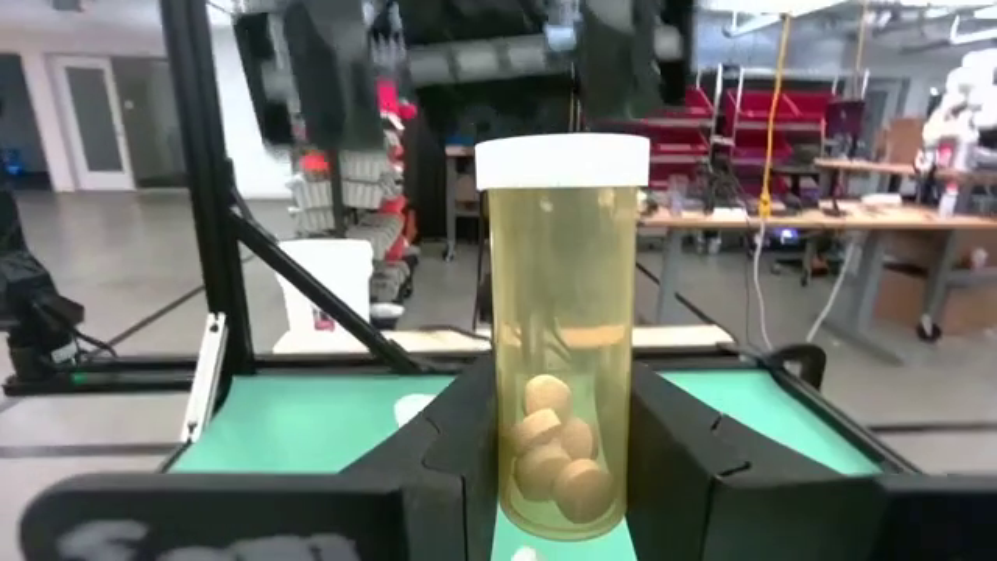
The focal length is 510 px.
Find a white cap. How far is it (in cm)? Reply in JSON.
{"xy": [583, 158], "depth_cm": 6.8}
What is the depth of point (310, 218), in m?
2.66
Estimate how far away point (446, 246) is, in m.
4.71
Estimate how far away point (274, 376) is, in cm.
67.4
